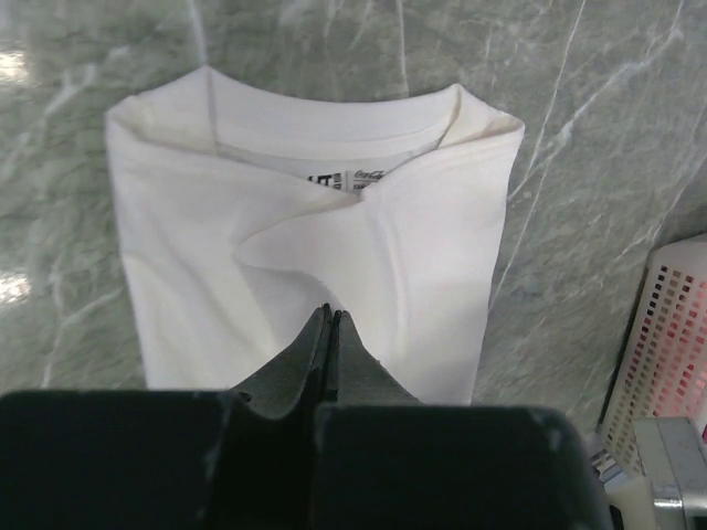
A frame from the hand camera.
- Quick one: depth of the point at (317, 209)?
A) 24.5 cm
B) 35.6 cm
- A) 24.5 cm
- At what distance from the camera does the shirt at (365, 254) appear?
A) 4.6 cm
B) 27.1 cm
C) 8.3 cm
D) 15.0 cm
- B) 27.1 cm
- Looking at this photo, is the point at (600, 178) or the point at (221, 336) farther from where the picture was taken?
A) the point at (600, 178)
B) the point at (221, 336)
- A) the point at (600, 178)
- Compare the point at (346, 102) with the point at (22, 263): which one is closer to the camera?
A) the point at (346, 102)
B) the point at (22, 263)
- B) the point at (22, 263)
